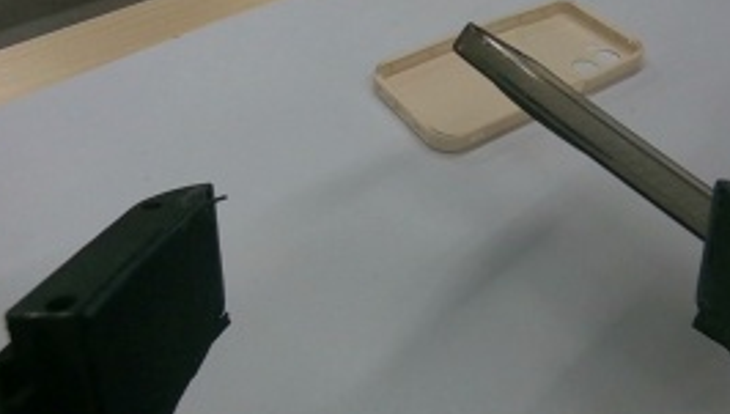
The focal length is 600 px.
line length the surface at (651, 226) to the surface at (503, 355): 10.8 cm.
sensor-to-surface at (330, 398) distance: 23.6 cm.
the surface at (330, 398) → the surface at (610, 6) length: 34.6 cm.
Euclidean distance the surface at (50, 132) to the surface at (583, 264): 29.3 cm.
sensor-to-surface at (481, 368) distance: 24.1 cm.
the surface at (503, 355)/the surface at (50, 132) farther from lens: The surface at (50, 132).
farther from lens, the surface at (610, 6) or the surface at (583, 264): The surface at (610, 6).
